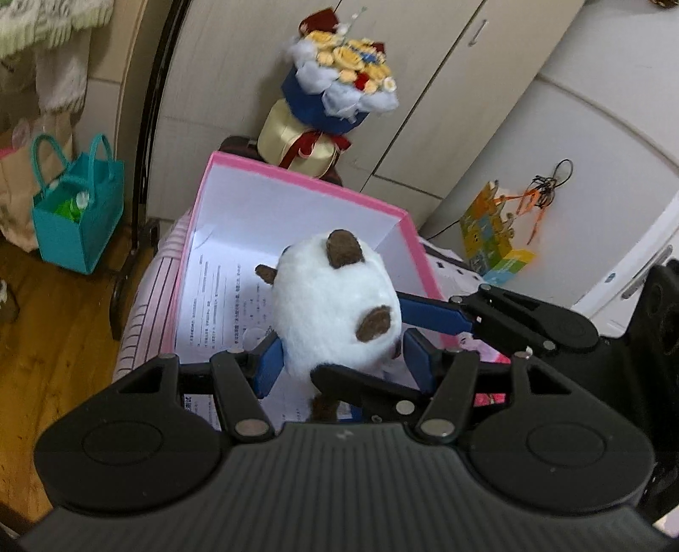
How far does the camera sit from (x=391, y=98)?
60.7 cm

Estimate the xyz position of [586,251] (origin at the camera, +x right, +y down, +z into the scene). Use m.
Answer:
(0.633, -0.030, 0.645)

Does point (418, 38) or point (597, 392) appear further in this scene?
point (418, 38)

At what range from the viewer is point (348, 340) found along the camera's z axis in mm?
130

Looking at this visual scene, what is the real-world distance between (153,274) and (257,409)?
26.6 cm

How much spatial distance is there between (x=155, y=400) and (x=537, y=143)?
112.7cm

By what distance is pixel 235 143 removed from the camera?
2.467 ft

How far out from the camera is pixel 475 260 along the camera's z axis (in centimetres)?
88.8

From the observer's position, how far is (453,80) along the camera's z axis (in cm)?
81.2

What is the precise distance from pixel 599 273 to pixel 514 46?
2.409 feet

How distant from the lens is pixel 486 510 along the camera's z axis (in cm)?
3.6

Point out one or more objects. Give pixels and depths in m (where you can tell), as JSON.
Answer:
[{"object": "flower bouquet", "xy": [340, 72], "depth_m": 0.523}, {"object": "open pink box", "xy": [408, 221], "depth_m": 0.319}, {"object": "teal bag", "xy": [79, 212]}, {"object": "white plush toy", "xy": [335, 306], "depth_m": 0.131}, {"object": "colourful carton", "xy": [492, 234], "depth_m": 0.814}]

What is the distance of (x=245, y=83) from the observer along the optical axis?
71.4cm

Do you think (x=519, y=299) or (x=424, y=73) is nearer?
(x=519, y=299)

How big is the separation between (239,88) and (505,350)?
844mm

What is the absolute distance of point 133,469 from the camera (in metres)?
0.041

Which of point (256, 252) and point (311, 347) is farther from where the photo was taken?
point (256, 252)

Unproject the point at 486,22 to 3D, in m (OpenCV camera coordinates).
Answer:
(0.427, -0.709, 0.661)
